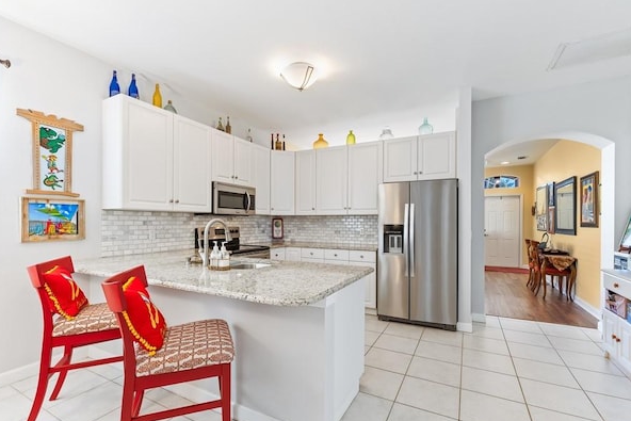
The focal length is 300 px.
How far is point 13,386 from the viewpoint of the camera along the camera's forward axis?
204cm

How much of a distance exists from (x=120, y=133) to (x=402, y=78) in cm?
261

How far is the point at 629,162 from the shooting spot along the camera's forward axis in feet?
9.98

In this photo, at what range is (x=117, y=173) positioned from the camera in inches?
98.8

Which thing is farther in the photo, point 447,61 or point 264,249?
point 264,249

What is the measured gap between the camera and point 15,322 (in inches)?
83.3

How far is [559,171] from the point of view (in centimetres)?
546

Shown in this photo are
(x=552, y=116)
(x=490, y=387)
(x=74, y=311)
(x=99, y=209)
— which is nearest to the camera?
(x=74, y=311)

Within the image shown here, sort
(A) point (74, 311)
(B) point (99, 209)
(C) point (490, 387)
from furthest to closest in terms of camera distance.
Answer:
(B) point (99, 209), (C) point (490, 387), (A) point (74, 311)

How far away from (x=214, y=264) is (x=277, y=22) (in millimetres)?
1746

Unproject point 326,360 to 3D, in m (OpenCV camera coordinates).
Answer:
(0.05, 0.75, 1.49)

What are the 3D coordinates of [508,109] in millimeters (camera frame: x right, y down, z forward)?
(2183, -1140, 3483)

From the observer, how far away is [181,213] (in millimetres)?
3399

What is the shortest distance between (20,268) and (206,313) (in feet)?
4.96

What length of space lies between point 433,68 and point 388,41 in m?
0.70

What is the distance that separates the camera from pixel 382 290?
3.59 meters

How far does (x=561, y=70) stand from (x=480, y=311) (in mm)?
2600

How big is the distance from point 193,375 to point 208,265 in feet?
2.89

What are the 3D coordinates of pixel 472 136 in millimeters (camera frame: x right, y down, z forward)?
(1848, -862, 3614)

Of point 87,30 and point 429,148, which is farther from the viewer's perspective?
point 429,148

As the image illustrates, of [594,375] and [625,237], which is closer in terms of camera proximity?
[594,375]

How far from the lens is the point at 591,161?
415cm

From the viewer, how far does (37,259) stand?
222 cm
